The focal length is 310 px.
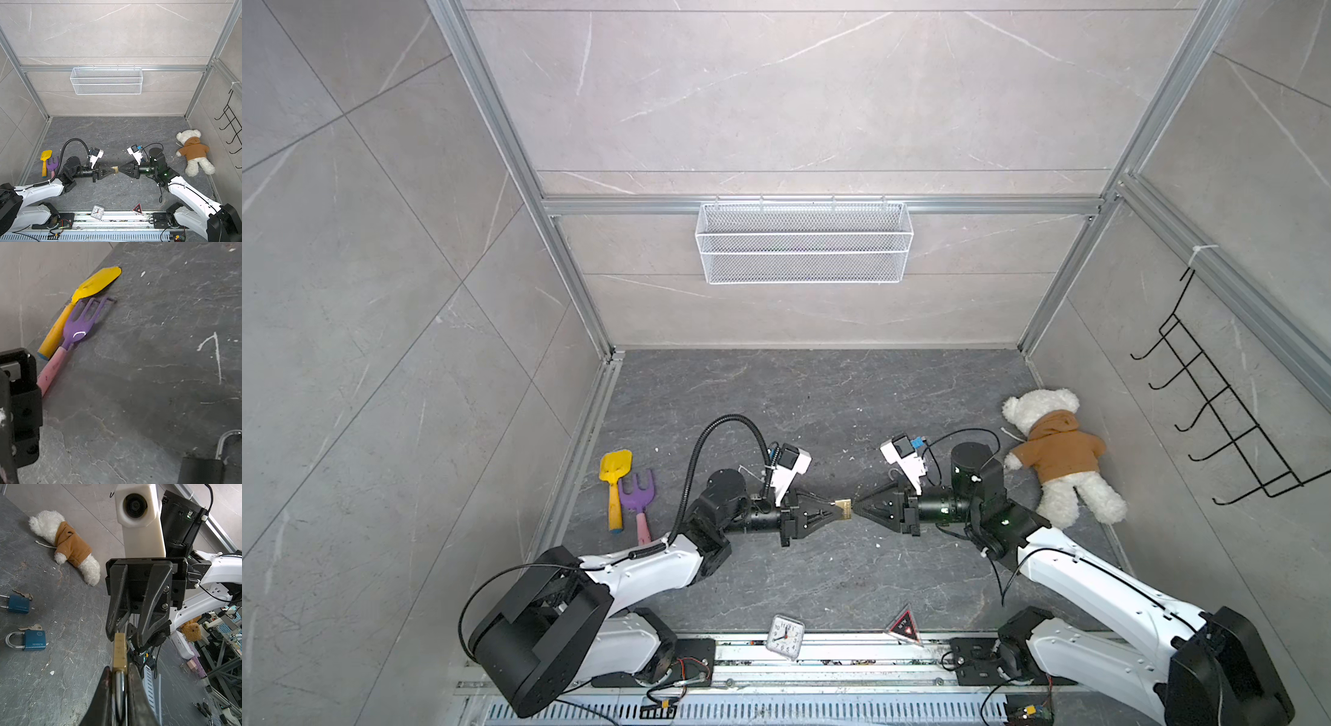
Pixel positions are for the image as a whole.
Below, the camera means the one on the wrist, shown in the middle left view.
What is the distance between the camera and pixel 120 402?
0.406 m

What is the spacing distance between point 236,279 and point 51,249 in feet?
1.330

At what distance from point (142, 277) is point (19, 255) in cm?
28.2

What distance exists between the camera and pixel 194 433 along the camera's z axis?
12.98 inches

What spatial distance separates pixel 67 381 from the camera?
0.492m

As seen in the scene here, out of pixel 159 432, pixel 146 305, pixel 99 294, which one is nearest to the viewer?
pixel 159 432

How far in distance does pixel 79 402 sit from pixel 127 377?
7.4 cm

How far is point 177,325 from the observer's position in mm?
440

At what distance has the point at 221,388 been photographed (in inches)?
13.75

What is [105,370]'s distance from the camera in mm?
459

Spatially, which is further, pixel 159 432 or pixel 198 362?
pixel 198 362

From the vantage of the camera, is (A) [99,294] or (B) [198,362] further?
(A) [99,294]

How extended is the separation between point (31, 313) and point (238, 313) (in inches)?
18.00

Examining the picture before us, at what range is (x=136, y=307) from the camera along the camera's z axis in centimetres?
51.4

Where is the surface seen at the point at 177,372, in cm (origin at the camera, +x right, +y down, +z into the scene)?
(5.8, 1.3, 39.0)

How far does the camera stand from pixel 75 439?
0.405 meters

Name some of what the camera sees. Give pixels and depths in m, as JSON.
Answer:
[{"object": "black padlock", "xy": [203, 475], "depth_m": 0.287}]

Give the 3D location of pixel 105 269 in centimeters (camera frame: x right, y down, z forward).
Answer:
(-3.7, -15.9, 62.3)
